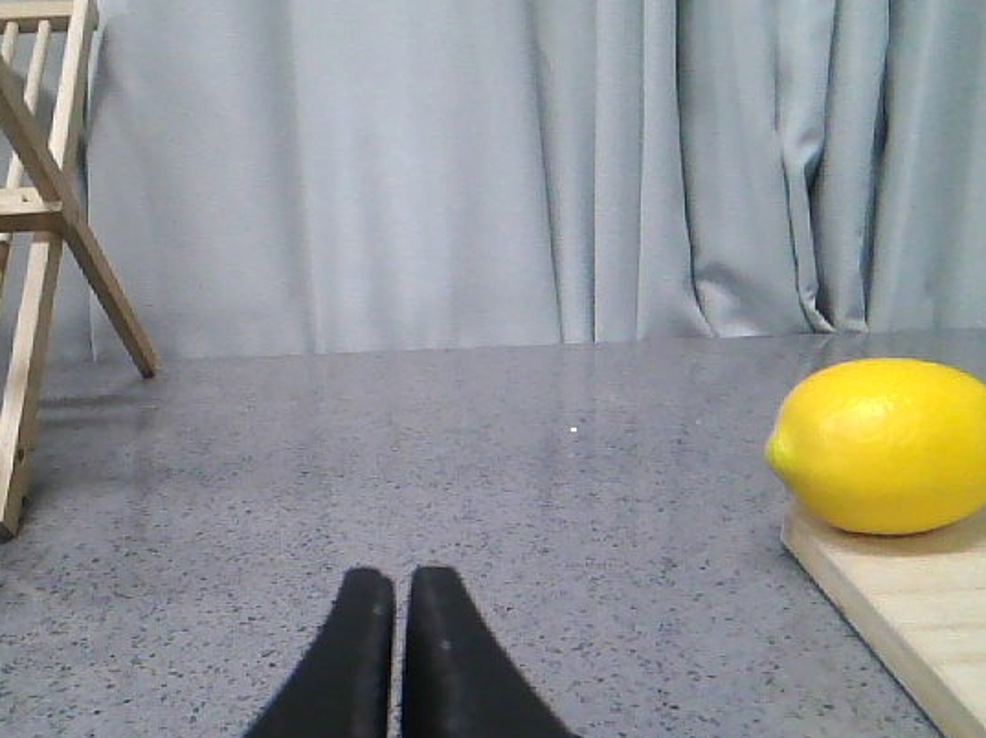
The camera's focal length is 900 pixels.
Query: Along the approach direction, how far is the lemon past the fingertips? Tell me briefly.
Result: The lemon: 186 millimeters.
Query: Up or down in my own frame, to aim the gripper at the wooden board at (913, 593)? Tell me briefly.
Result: The gripper should go down.
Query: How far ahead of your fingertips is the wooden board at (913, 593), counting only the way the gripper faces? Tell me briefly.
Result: Approximately 159 millimeters.
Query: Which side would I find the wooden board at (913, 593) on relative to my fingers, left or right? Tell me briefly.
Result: I'm going with right.
